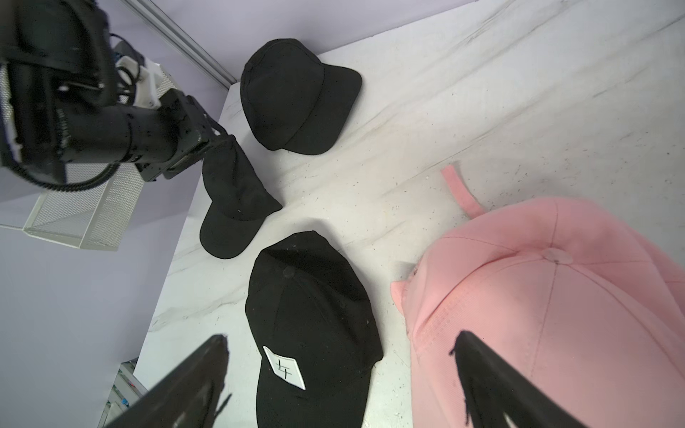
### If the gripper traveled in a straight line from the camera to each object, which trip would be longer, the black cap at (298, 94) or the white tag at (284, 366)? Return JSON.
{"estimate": "the black cap"}

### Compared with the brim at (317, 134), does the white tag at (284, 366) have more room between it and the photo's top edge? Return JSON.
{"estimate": "yes"}

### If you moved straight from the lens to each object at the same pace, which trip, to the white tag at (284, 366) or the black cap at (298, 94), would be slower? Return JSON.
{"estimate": "the black cap"}

